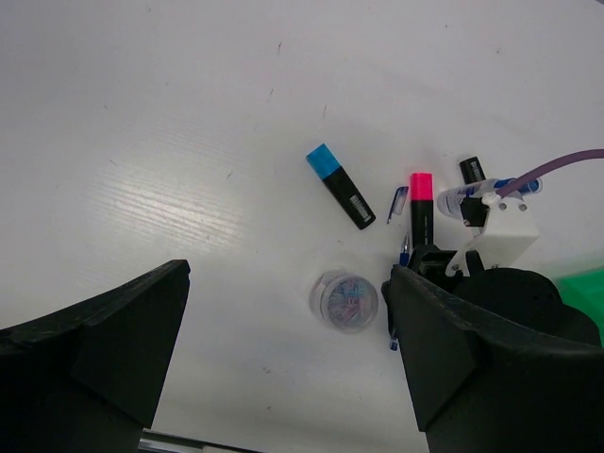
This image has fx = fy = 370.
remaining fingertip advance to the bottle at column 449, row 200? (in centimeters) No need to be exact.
Approx. 22 centimeters.

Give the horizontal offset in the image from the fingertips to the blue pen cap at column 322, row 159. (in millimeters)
Maybe 26 millimeters to the right.

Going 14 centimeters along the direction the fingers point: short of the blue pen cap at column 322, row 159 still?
Yes

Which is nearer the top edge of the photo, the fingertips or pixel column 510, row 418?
The fingertips are closer to the top edge than pixel column 510, row 418.

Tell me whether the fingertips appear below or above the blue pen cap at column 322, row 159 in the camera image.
The fingertips appear below the blue pen cap at column 322, row 159 in the camera image.

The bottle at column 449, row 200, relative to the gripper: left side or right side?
My answer: right.

